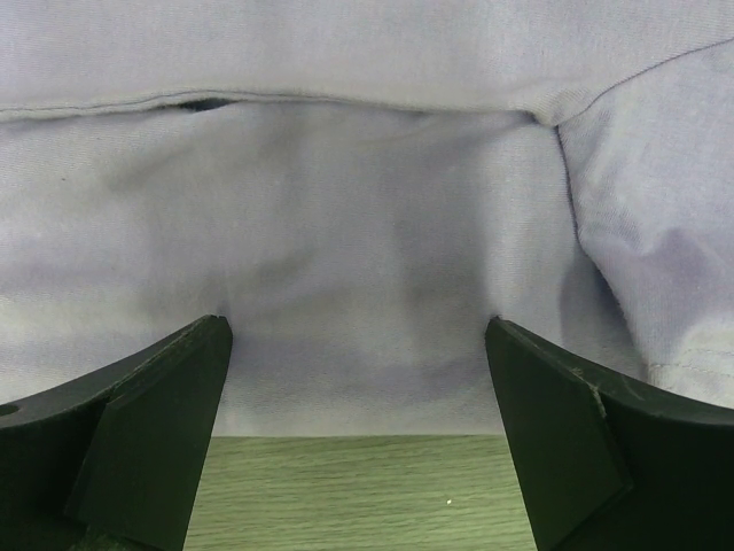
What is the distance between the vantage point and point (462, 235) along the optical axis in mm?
144

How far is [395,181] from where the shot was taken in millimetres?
143

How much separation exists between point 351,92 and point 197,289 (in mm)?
80

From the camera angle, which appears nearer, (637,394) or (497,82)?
(637,394)

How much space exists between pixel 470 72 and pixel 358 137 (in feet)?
0.125

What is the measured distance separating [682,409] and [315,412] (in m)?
0.111

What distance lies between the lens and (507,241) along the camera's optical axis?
14.2 cm

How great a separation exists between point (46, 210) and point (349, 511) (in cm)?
14.7

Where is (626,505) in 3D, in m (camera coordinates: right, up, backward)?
(0.043, -0.038, -0.073)

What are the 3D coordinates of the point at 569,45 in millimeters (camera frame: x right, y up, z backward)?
(57, 66, -127)

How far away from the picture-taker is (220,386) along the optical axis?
14.2cm

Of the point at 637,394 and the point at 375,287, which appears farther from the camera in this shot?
the point at 375,287

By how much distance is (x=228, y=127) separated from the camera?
0.452ft

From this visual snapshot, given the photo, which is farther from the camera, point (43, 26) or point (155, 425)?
point (43, 26)

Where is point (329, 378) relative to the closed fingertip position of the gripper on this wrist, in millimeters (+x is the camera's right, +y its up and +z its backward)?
(-10, -16, -4)

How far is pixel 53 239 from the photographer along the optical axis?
14.5 cm

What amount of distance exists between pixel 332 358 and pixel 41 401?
0.086 metres

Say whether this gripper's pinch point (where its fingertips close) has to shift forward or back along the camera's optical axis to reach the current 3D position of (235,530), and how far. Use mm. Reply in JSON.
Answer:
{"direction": "forward", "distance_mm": 20}

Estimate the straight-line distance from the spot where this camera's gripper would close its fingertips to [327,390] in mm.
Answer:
23

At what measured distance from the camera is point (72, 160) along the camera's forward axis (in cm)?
13.9

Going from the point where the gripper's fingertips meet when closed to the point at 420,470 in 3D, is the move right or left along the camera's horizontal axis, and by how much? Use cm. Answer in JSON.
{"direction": "right", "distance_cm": 2.2}

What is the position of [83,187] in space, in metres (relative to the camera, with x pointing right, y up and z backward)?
(-0.090, 0.029, -0.141)

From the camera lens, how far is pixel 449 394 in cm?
15.4

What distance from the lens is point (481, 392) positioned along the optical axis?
6.06 inches

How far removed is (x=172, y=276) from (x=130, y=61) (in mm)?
68
